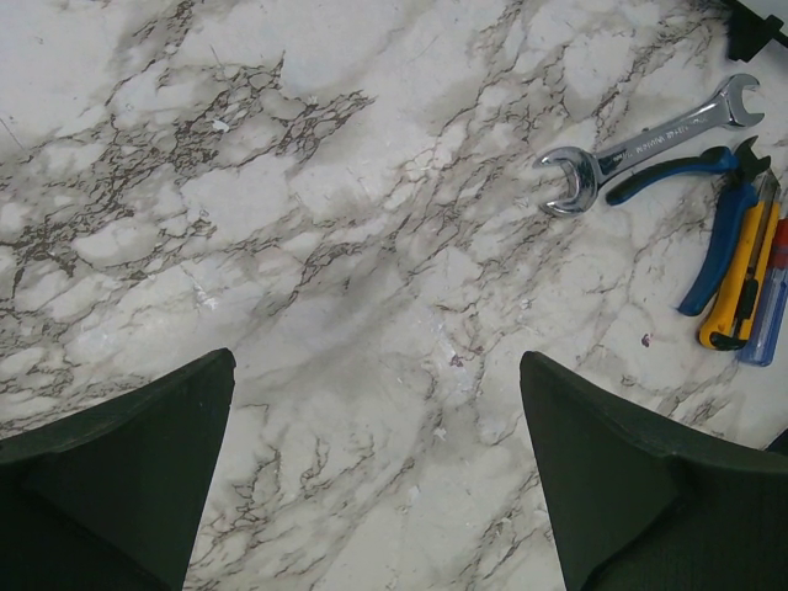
Give the lateral move that would center the gripper on the wrench at pixel (642, 147).
0.183 m right to line up with the wrench at pixel (642, 147).
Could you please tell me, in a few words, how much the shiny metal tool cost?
Sorry, the photo can't show that.
Give me the side offset to the yellow cutter at pixel (744, 278), measured from the fingertips.
Roughly 0.269 m right for the yellow cutter at pixel (744, 278).
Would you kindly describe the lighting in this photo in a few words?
Somewhat dim, fairly even lighting
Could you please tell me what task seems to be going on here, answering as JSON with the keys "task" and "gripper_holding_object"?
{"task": "unclear, possibly about to handle the hand tools on the surface", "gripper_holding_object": false}
